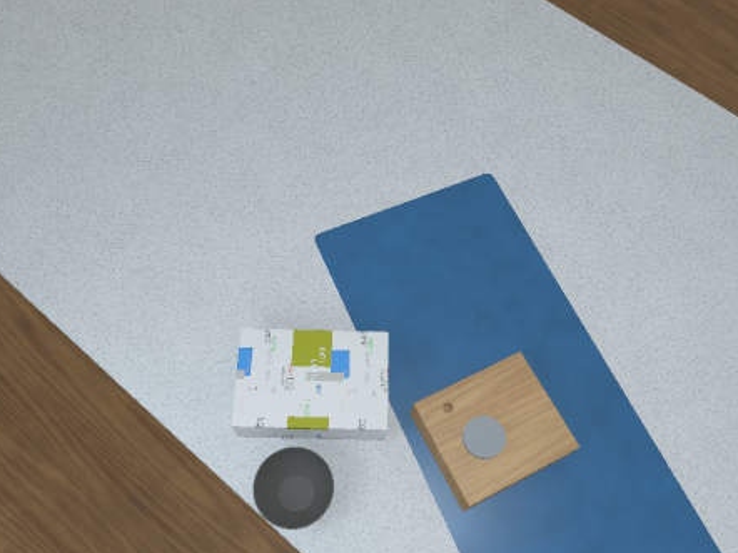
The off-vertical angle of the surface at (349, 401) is 90°.
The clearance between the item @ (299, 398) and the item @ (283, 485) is 2.1 cm.
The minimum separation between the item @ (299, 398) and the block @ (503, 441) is 3.3 cm.
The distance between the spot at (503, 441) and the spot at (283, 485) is 28.3 cm.
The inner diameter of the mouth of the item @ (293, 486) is 9.5 cm.
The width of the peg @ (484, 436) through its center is 5.3 cm.
